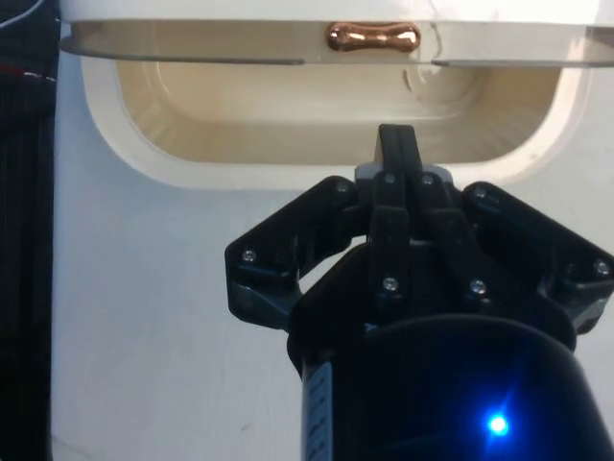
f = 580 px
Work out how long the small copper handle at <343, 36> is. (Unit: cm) 4.4 centimeters
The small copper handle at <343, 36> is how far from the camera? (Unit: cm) 27.5 centimeters
